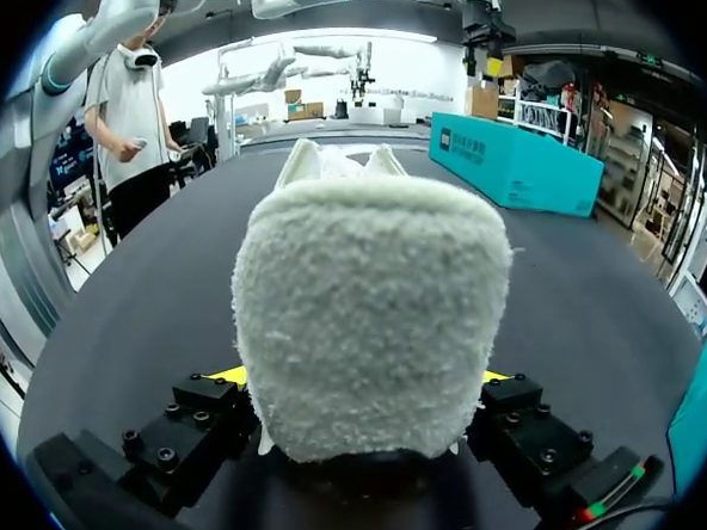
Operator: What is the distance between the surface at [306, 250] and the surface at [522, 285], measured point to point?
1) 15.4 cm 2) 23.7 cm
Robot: 2)
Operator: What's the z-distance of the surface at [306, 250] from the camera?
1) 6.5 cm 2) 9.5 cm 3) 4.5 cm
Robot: 3)
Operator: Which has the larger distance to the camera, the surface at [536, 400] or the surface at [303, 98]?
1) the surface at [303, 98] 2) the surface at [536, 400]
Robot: 1)
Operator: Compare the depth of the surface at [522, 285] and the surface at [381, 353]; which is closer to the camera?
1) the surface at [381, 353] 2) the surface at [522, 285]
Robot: 1)
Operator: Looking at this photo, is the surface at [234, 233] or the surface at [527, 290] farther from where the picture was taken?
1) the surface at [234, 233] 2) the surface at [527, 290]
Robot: 1)
